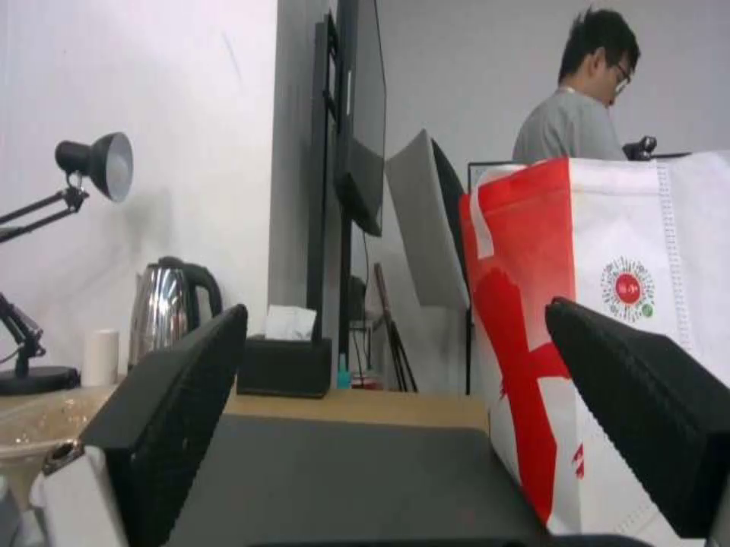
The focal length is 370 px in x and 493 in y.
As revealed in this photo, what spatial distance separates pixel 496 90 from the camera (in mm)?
3335

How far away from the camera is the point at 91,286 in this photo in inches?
40.94

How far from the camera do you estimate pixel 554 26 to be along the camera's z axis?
3.24 m

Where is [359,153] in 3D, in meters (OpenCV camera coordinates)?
(-0.024, -0.252, 1.012)

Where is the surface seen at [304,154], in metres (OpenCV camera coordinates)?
(-0.212, -0.306, 1.233)

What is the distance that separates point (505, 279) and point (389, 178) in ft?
5.84

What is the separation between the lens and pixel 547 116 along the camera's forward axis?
1.23 meters

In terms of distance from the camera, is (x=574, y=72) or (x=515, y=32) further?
(x=515, y=32)

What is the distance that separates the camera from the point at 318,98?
1.10 m

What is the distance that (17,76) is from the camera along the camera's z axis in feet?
3.56

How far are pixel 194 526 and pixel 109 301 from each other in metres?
0.87

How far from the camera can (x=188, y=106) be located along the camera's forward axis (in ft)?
3.34

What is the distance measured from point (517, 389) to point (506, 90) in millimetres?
3397

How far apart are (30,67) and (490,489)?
1470 mm

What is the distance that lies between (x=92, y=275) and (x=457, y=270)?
59.04 inches

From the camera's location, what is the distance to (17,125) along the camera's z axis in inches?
42.53

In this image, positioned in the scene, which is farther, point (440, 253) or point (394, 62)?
point (394, 62)

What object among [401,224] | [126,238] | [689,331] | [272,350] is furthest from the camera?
[401,224]

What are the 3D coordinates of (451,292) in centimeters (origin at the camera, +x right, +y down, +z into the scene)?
(45.0, 6.4, 201.0)

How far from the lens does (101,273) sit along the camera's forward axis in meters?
1.04

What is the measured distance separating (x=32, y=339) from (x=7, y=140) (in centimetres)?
56.9

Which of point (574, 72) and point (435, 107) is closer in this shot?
point (574, 72)

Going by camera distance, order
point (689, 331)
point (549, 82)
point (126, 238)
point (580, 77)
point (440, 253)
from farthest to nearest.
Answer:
point (549, 82)
point (440, 253)
point (580, 77)
point (126, 238)
point (689, 331)
